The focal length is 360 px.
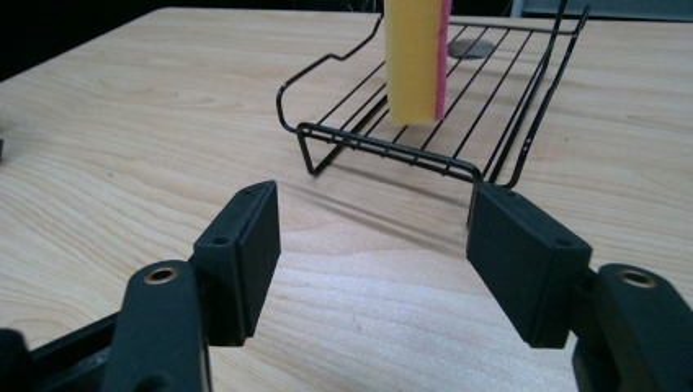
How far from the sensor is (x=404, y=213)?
0.208 meters

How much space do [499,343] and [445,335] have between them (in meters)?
0.022

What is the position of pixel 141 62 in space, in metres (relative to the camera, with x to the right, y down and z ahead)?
(-0.258, -0.168, 0.445)

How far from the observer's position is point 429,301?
168 millimetres

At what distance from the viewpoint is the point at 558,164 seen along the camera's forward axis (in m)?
0.219

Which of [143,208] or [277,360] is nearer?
[277,360]

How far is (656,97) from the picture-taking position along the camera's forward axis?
0.255 m

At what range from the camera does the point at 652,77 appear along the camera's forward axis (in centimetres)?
27.4

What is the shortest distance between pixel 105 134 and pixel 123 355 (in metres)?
0.347

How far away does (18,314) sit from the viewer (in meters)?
0.195

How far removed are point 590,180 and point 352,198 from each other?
0.141m

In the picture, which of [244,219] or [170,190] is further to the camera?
[170,190]

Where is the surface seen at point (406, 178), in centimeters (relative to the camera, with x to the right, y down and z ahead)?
(3.9, -1.1, 22.9)

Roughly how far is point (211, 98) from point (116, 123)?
0.304 feet

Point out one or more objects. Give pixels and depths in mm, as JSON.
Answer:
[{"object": "sponge", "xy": [414, 57], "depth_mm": 179}, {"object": "rack", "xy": [384, 142], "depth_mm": 182}]

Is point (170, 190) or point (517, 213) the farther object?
point (170, 190)

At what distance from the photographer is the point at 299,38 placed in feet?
1.409

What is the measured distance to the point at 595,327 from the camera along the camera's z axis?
65 mm
